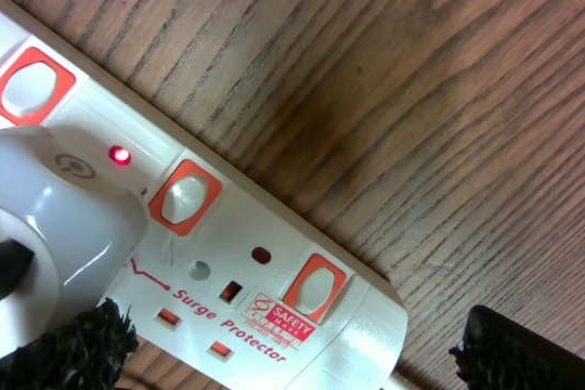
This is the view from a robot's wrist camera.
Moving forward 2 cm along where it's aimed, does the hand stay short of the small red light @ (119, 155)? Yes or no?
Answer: Yes
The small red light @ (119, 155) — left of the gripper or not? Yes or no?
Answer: Yes
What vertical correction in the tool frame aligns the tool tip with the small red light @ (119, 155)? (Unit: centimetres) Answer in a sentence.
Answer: Shift 3.6 cm up to line up.
